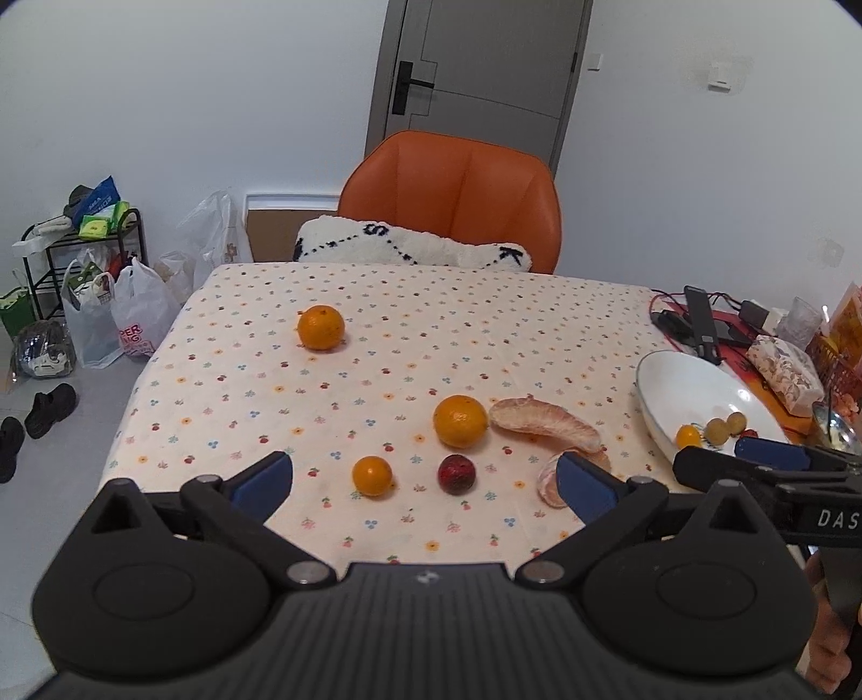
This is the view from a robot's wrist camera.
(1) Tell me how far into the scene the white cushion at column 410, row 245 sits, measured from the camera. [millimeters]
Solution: About 766 mm
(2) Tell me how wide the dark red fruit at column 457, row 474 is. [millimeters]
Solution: About 25 mm
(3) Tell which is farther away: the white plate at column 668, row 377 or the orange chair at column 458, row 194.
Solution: The orange chair
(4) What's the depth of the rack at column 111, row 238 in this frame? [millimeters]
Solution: About 1195 mm
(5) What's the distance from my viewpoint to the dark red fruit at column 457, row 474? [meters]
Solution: About 0.247 m
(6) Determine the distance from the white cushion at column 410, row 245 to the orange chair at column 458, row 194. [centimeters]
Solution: About 18.8 cm
